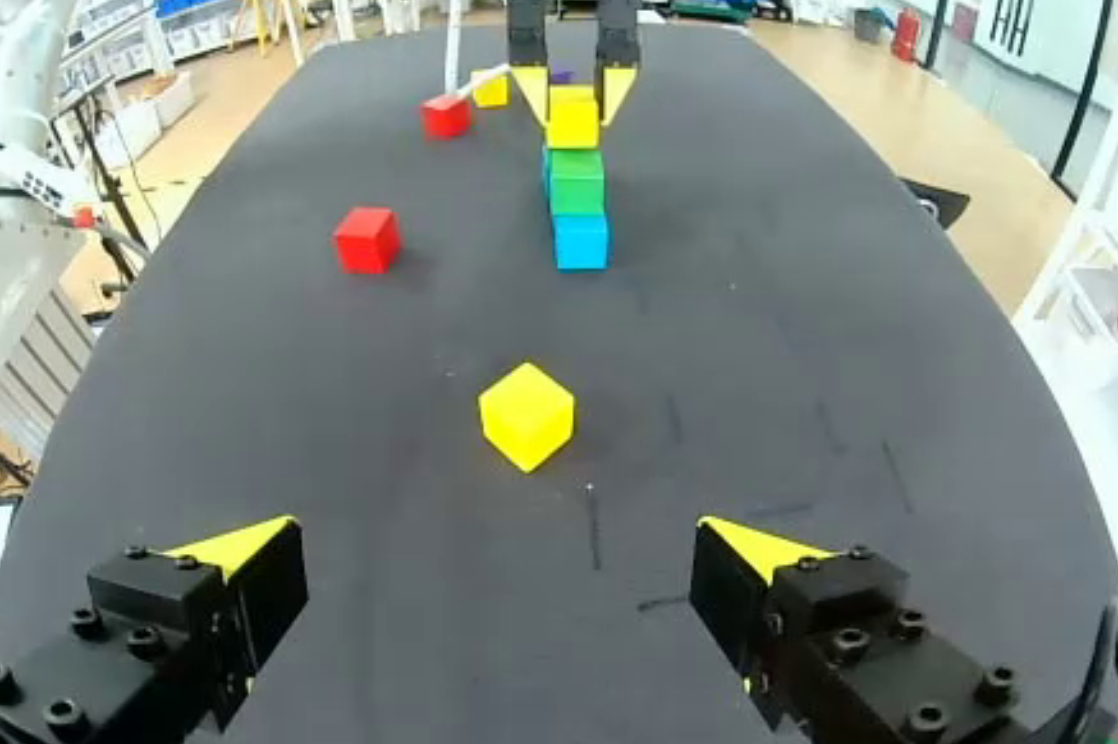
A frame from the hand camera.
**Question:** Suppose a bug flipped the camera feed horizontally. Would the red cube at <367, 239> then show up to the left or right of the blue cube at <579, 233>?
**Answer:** Right.

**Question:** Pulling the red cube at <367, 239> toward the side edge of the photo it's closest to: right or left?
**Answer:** Left.

